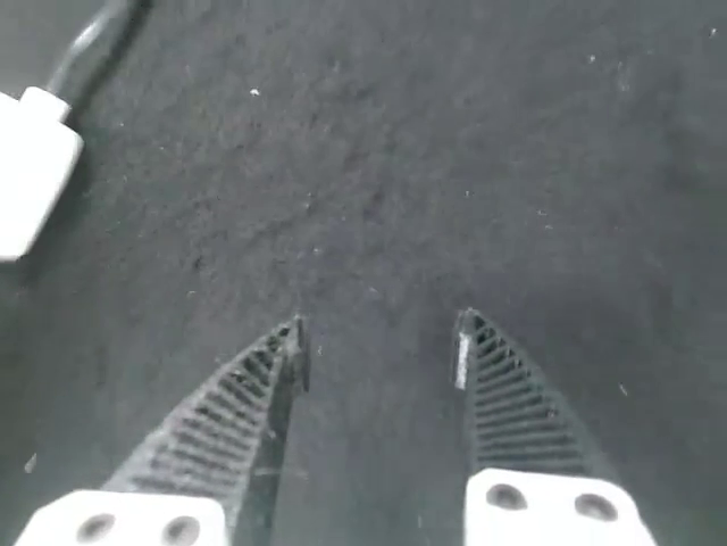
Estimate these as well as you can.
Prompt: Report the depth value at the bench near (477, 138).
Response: Around 7.3 inches.

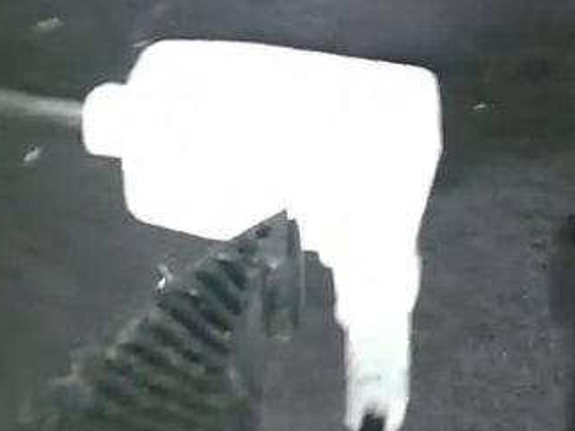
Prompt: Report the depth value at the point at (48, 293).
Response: Around 7.2 inches.

